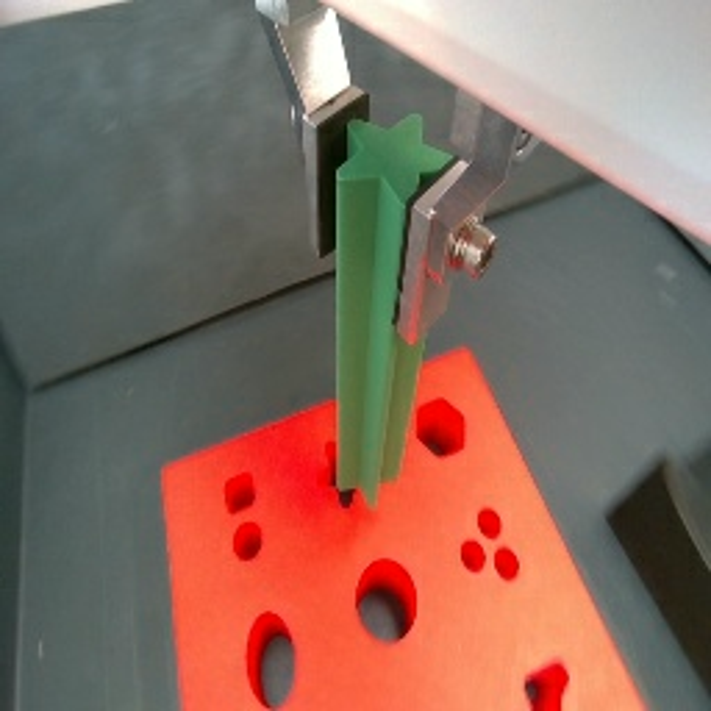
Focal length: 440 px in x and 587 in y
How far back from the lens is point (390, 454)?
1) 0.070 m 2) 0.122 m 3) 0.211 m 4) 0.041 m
3
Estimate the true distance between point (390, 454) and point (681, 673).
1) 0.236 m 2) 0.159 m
1
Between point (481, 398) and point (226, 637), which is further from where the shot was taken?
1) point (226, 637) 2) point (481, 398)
2
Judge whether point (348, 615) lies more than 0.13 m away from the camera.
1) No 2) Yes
2
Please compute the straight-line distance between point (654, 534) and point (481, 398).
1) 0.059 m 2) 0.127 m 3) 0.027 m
2
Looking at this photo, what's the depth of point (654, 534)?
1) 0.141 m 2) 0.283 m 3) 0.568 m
2
